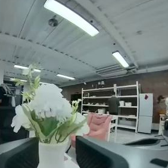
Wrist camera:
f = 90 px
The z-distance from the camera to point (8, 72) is 3.93 m.
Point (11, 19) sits 1.42 m from the camera.
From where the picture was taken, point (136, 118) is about 3.54 m away.
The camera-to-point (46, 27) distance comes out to 1.97 m.
